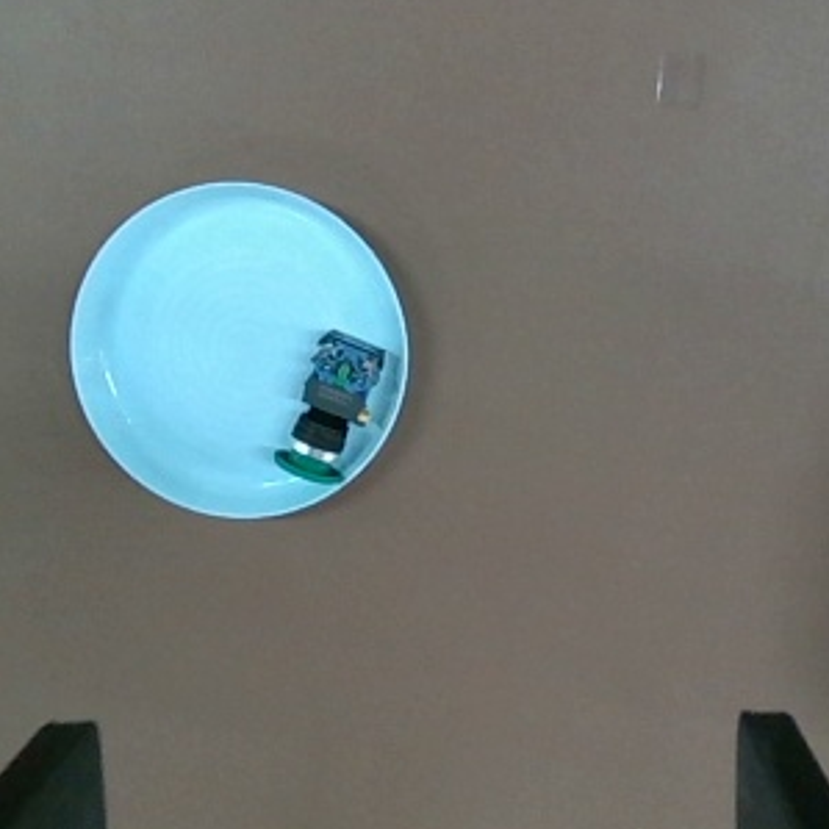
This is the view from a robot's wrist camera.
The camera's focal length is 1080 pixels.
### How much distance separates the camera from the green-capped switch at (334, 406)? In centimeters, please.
57.4 centimeters

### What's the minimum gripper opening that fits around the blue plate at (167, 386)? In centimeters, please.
18.8 centimeters

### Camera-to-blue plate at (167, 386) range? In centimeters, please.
60.2 centimeters

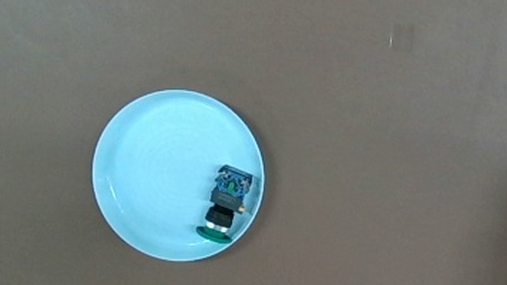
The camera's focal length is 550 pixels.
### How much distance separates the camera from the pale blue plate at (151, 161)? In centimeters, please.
60.3 centimeters

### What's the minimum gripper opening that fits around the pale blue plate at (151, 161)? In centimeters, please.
18.7 centimeters

